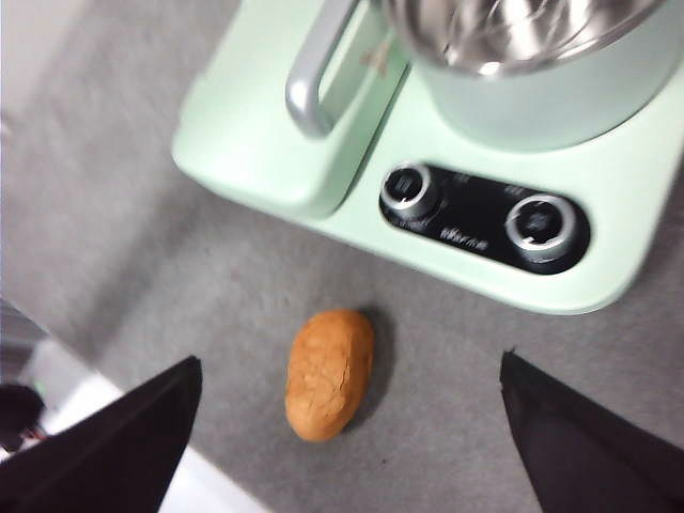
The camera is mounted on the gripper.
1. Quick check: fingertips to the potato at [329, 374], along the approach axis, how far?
About 6.5 inches.
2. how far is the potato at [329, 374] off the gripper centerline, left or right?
0.6 inches to the left.
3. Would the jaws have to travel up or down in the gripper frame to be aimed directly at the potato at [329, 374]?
Down.
